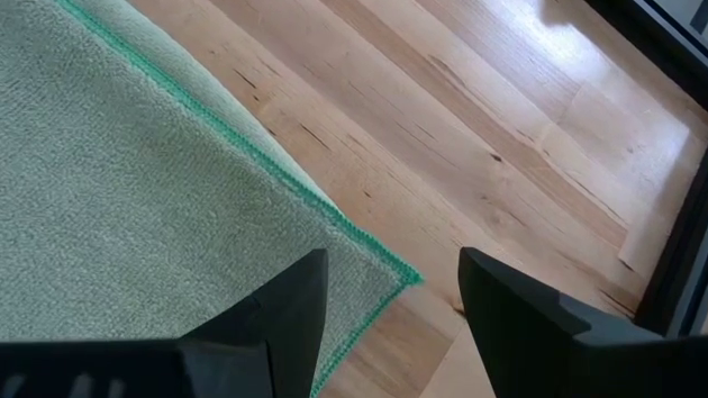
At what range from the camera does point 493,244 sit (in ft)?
0.657

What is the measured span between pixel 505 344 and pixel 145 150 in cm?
16.8

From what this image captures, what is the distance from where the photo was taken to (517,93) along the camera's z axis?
225mm

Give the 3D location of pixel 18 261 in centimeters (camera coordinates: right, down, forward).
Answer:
(-13.7, 2.5, 15.0)

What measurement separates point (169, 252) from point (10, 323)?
61 mm

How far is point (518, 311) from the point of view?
0.236ft

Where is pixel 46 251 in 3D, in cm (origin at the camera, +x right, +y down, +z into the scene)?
(-12.8, 2.2, 15.3)

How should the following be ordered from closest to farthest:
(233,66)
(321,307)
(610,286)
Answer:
1. (321,307)
2. (233,66)
3. (610,286)

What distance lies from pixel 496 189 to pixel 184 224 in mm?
165

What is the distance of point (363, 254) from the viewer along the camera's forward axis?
182 mm

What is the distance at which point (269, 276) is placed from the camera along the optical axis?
171 mm

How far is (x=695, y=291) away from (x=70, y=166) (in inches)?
13.36

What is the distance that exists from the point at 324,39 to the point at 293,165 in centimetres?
7.5

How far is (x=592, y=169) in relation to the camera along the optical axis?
0.226m

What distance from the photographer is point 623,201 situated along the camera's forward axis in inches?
8.93

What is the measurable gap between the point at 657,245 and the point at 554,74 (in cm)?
12.8

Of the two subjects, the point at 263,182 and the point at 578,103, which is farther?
the point at 578,103

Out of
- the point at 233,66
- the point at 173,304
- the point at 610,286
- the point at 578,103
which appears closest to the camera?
the point at 173,304

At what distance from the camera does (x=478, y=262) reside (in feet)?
0.299

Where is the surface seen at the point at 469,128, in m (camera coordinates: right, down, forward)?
(0.068, -0.041, 0.212)

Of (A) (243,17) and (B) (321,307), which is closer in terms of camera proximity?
(B) (321,307)

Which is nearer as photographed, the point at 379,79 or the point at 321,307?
the point at 321,307

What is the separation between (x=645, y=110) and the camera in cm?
24.7
